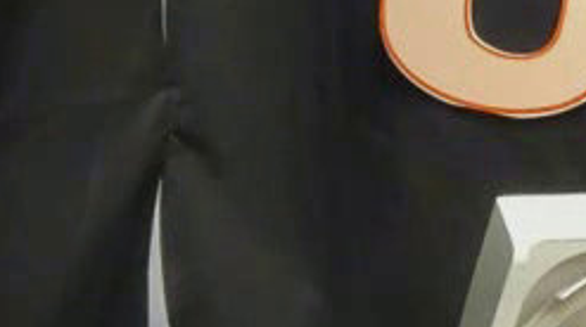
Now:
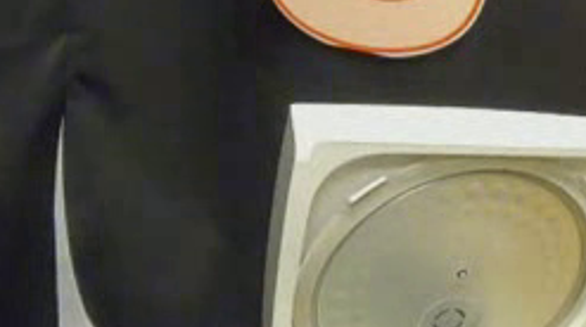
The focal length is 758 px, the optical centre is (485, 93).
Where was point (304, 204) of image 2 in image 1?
[517, 301]
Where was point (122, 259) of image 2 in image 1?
[218, 318]
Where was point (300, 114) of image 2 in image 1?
[508, 207]
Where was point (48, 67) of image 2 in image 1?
[147, 121]
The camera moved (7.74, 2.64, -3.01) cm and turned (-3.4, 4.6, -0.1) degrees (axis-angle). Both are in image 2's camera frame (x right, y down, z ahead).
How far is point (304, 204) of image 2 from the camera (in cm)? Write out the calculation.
Match in image 1: (517, 301)
Lens distortion: too large to triangulate
Depth by eye ≈ 37.6 cm
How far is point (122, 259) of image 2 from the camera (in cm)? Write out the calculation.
Match in image 1: (218, 318)
Lens distortion: too large to triangulate
Depth by eye ≈ 96.6 cm
